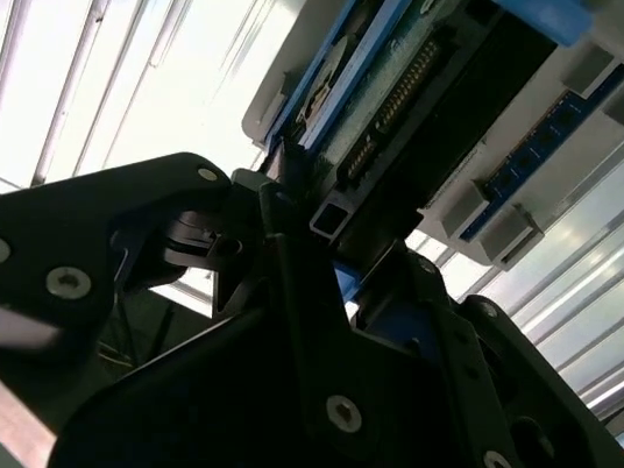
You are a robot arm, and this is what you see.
### Tell which is farther away: the surface at [367, 331] or the surface at [217, 399].
Farther: the surface at [367, 331]

### Tell me: the surface at [423, 172] or the surface at [306, 348], which is nearer the camera?
The surface at [306, 348] is closest.

### From where this photo was taken, how far away is the surface at [243, 467]? Roughly is fine.
Estimated at 62 mm.

### I want the depth gap: how far behind the surface at [568, 70] is the surface at [477, 184]? Roughly is fine.
The surface at [477, 184] sits 39 mm further back.

### Find the real distance, not the image one, between the surface at [306, 348] and the surface at [568, 70]. Roughly is fine.
My estimate is 262 mm.

### Distance, the surface at [243, 467] to the surface at [217, 399]? Roughly is fine.
I get 10 mm.

